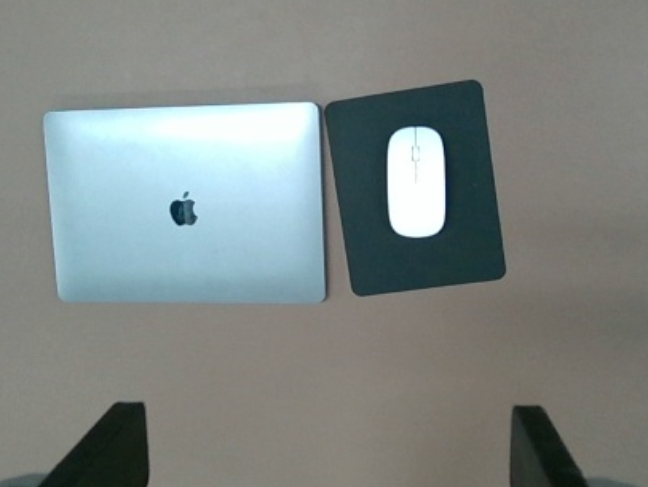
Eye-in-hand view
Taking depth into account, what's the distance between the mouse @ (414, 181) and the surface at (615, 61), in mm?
233 mm
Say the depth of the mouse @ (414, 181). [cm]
61.4 cm
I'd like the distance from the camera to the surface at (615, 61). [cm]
58.5 cm
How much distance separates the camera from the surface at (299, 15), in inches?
24.8 in
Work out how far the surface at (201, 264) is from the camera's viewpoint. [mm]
684 mm
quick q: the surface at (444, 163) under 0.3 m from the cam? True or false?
false
